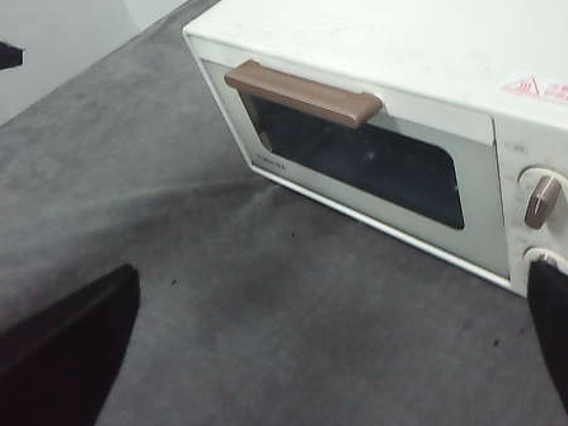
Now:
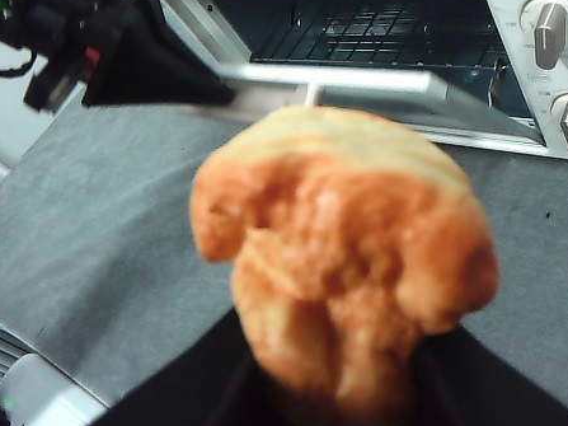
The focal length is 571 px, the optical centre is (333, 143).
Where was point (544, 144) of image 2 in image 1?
[508, 278]
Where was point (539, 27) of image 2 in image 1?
[535, 195]
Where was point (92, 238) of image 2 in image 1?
[47, 239]
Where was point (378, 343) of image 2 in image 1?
moved
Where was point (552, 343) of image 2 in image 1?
out of view
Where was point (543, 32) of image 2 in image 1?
[538, 201]
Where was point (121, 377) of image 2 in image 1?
hidden
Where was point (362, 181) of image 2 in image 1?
moved
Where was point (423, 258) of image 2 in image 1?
out of view
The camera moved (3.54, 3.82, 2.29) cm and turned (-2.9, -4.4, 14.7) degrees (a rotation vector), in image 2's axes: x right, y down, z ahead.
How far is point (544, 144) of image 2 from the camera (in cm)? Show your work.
In image 1: (508, 278)
Lens distortion: small
Without the rotation = (508, 278) rotated by (2.9, 4.4, -14.7) degrees = (581, 196)
Parallax in y = 196 − 144 = 52 px
Pixels from centre = 196 − 143 = 53 px
Depth = (focal length × move down − pixels from centre × move ahead) ÷ parallax = (571 × 3.82 − 53 × 2.29) ÷ 52 = (2181.22 − 121.37) ÷ 52 = 2059.85 ÷ 52 = 39.6 cm
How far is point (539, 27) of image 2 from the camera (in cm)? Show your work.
In image 1: (535, 195)
Lens distortion: small
Without the rotation = (535, 195) rotated by (2.9, 4.4, -14.7) degrees = (588, 107)
Parallax in y = 107 − 27 = 80 px
Pixels from centre = 107 − 143 = -36 px
Depth = (focal length × move down − pixels from centre × move ahead) ÷ parallax = (571 × 3.82 − (-36) × 2.29) ÷ 80 = (2181.22 − (-82.44)) ÷ 80 = 2263.66 ÷ 80 = 28.3 cm
